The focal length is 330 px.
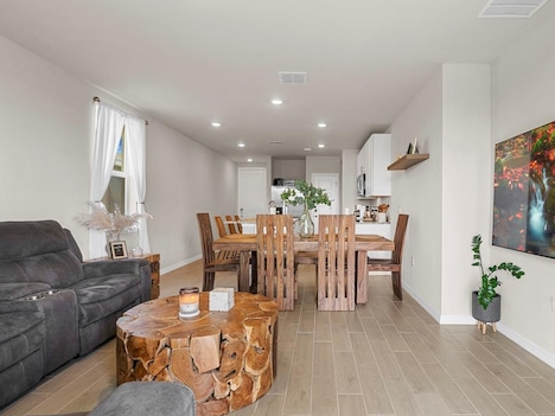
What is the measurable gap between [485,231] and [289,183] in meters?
6.93

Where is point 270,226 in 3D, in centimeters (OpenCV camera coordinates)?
(-5, 22, 376)

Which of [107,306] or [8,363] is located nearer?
[8,363]

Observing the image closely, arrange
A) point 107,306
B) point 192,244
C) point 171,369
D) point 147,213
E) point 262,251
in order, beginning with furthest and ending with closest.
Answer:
point 192,244
point 147,213
point 262,251
point 107,306
point 171,369

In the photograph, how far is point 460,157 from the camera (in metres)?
3.07

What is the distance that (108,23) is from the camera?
2.75 meters

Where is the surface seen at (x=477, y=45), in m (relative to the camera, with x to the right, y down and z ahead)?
(1.75, -1.41, 2.70)

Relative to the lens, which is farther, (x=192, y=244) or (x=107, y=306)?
(x=192, y=244)

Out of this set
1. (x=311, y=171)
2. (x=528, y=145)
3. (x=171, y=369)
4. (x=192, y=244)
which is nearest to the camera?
(x=171, y=369)

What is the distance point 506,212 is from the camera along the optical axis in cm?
263

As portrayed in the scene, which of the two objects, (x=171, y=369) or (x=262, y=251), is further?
(x=262, y=251)

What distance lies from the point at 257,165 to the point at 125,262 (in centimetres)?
721

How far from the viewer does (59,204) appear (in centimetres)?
373

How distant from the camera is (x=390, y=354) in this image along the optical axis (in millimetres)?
2464

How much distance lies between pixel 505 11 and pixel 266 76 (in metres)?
2.23

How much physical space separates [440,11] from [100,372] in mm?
3516

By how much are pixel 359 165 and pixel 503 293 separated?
4.36 m

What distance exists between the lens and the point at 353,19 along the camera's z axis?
2.45m

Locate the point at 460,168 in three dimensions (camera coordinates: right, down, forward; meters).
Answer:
(1.83, -0.39, 3.07)

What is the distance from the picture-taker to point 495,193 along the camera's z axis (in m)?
2.84

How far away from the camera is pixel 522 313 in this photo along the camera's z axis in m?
2.48

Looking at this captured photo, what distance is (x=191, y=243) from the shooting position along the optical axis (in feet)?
23.2

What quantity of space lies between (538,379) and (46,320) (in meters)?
3.23
